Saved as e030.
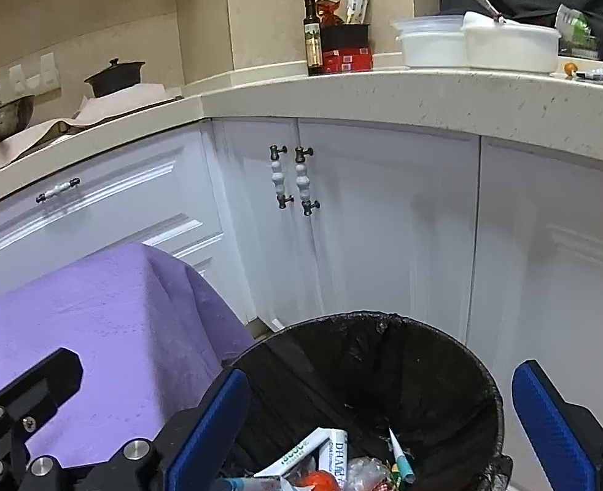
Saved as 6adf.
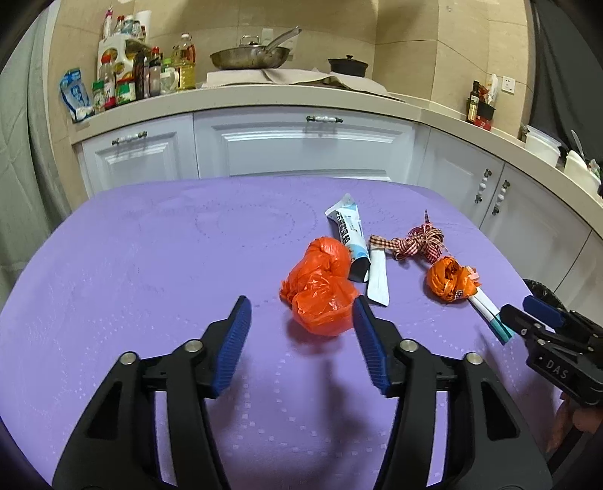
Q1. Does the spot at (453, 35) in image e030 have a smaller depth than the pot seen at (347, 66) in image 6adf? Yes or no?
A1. yes

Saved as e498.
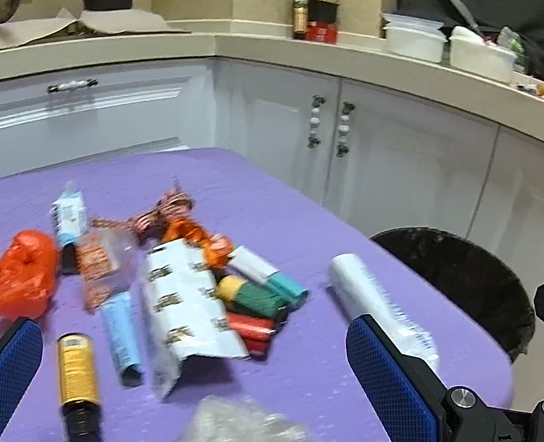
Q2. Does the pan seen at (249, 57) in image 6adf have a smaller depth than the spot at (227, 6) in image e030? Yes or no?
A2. yes

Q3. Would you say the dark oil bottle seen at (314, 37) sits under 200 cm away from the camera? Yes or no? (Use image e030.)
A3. yes

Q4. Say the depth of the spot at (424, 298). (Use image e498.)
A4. about 30.3 cm

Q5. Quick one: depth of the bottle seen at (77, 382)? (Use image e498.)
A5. about 16.5 cm

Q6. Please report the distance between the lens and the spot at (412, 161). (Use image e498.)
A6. about 68.6 cm

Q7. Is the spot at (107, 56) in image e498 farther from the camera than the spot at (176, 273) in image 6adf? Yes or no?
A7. yes

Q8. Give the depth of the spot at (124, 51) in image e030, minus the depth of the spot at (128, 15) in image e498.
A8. 32.1 cm

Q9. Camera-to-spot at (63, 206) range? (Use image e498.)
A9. about 32.0 cm

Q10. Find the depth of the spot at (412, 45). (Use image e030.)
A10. about 71.6 cm

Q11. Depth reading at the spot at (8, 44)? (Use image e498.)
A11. about 58.3 cm

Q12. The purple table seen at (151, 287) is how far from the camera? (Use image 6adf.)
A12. about 19.5 cm

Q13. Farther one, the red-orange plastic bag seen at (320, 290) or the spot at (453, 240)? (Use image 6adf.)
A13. the spot at (453, 240)

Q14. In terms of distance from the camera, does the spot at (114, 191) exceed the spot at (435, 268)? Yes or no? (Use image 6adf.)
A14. yes

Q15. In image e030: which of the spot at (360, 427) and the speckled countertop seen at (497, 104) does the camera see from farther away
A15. the spot at (360, 427)

